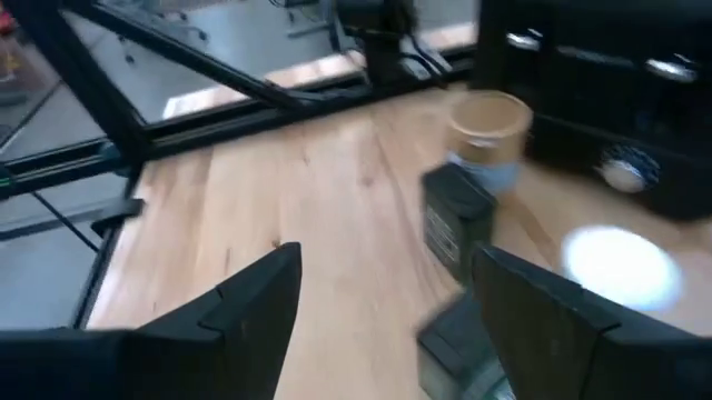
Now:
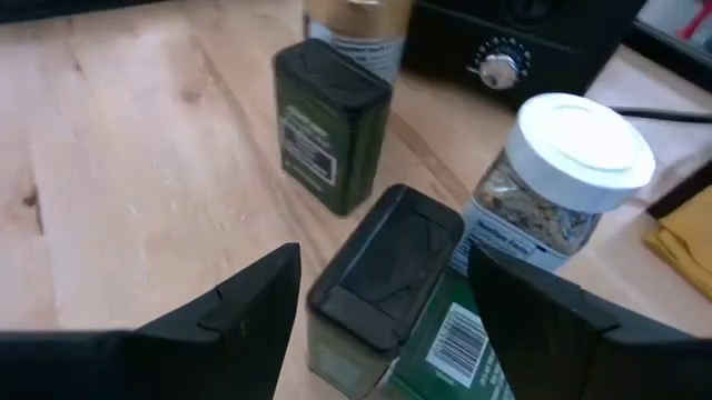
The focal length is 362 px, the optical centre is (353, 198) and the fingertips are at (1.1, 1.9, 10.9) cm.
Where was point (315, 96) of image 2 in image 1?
[443, 205]
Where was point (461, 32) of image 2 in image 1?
[578, 142]
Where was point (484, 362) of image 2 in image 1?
out of view
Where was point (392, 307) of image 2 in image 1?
[464, 349]
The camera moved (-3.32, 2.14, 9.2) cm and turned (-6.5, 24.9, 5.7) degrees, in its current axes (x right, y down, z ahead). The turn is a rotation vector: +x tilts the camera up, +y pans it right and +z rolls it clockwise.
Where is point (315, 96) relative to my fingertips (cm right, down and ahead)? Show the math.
Match in image 1: (443, 205)
Lens distortion: small
Corrected for the turn = (443, 205) rotated by (6.5, -24.9, -5.7) degrees = (281, 162)
Parallax in y = 162 − 96 = 66 px
Pixels from centre = 162 − 198 = -36 px
Depth = (focal length × move down − pixels from centre × move ahead) ÷ parallax = (362 × 2.14 − (-36) × 9.2) ÷ 66 = (774.68 − (-331.2)) ÷ 66 = 1105.88 ÷ 66 = 16.8 cm
Right of the camera = (x − centre x) × depth ÷ focal length = (315 − 353) × 16.8 ÷ 362 = -1.8 cm
Down from the camera = (y − centre y) × depth ÷ focal length = (96 − 198) × 16.8 ÷ 362 = -4.7 cm
Offset = (right, down, depth) − fingertips = (-1.8, -4.7, 16.8) − (1.1, 1.9, 10.9) = (-2.9, -6.6, 5.9) cm
Between the fingers? no
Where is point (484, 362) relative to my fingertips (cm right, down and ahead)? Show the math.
Match in image 1: out of view, so can't triangulate
Depth ≈ 14.4 cm
Right of the camera = (x − centre x) × depth ÷ focal length = (484 − 353) × 14.4 ÷ 362 = 5.2 cm
Down from the camera = (y − centre y) × depth ÷ focal length = (362 − 198) × 14.4 ÷ 362 = 6.5 cm
Offset = (right, down, depth) − fingertips = (5.2, 6.5, 14.4) − (1.1, 1.9, 10.9) = (4.1, 4.6, 3.5) cm
Between the fingers? no
